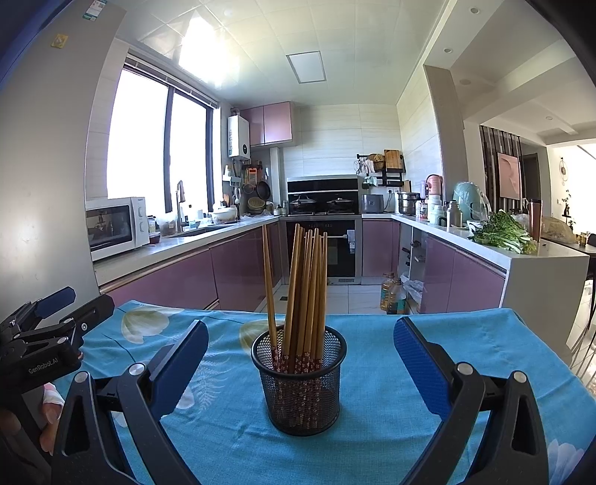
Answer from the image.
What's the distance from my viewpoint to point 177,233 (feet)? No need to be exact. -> 5 feet.
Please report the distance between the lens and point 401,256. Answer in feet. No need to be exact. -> 7 feet.
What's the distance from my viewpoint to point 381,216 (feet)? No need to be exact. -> 7 feet.
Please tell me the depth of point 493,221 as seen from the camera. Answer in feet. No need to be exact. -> 2 feet.
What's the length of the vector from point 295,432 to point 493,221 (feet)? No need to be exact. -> 3 feet.
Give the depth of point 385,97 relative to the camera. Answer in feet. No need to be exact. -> 7 feet.
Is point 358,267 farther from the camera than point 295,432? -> Yes.
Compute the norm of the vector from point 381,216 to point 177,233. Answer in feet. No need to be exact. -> 6 feet.
